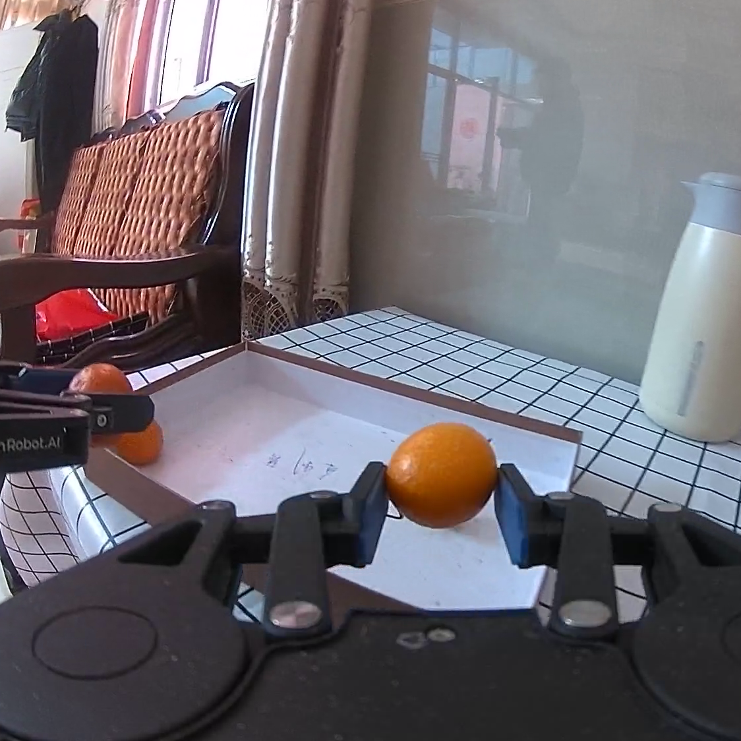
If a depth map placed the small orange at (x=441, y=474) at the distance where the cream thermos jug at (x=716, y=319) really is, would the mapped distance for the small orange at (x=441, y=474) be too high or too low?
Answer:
too high
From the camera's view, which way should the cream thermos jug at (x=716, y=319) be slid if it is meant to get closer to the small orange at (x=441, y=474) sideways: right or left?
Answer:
left
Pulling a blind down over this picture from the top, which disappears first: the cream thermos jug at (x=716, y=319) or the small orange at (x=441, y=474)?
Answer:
the cream thermos jug
